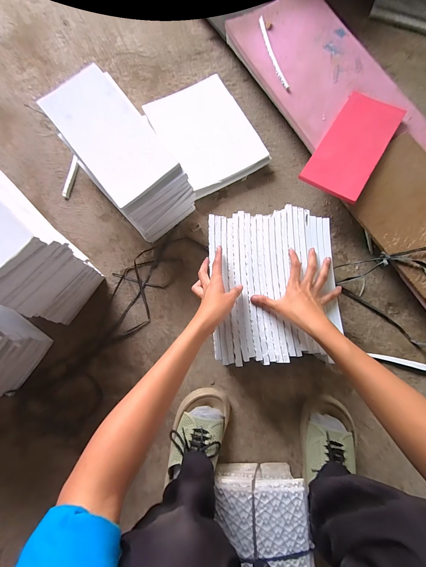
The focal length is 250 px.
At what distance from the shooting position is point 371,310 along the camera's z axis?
0.56 metres

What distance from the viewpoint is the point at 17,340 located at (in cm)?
44.7

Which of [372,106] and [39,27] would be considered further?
[39,27]

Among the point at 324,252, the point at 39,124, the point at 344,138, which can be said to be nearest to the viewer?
the point at 324,252

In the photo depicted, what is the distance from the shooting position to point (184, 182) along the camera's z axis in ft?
1.59

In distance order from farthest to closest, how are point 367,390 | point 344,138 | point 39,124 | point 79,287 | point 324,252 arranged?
point 39,124 → point 344,138 → point 79,287 → point 324,252 → point 367,390

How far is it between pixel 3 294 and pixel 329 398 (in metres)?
0.62

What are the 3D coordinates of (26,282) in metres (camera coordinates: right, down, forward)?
(-0.295, -0.001, 0.389)

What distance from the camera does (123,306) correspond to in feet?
1.88

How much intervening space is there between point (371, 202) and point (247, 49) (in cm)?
49.4

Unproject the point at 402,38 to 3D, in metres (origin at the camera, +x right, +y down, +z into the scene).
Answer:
(0.538, -0.697, 0.698)

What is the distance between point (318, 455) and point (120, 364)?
0.44m

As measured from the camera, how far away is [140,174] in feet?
1.46

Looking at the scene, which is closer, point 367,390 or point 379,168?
point 367,390

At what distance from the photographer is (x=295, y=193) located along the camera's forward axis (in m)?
0.61

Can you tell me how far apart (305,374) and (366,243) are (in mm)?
340

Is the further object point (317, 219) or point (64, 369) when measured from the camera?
point (64, 369)

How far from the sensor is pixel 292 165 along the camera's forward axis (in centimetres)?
62.5

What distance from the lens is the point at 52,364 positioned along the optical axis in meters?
0.54

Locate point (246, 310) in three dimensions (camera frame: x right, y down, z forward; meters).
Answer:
(0.060, 0.049, 0.436)

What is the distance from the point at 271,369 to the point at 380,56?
91.8 cm

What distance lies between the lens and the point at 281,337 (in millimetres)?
424

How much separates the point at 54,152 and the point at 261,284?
2.097ft
